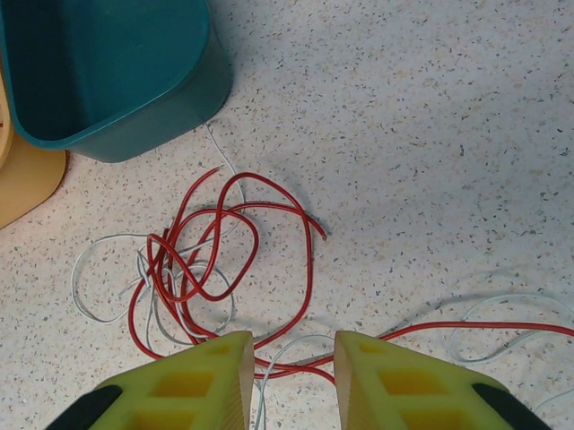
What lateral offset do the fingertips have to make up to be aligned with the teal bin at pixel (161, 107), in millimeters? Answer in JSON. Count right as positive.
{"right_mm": -87}
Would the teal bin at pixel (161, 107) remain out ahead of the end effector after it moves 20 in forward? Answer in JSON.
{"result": false}
